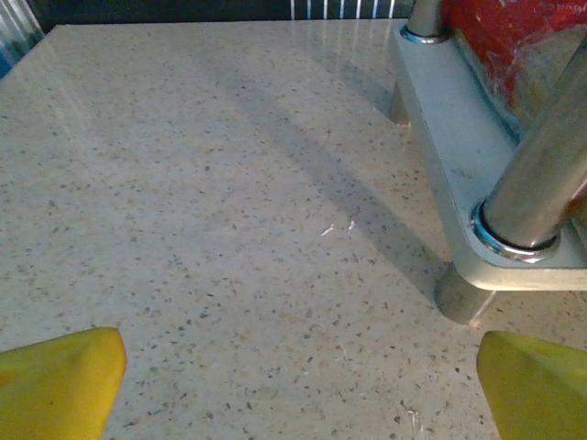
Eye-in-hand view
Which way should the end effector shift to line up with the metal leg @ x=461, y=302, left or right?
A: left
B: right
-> B: right
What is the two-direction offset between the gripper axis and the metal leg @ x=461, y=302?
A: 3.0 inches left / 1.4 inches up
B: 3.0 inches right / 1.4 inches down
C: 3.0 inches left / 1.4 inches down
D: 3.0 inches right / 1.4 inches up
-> B: 3.0 inches right / 1.4 inches down
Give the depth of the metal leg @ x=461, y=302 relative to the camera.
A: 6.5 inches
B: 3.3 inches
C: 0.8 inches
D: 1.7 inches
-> A: 6.5 inches
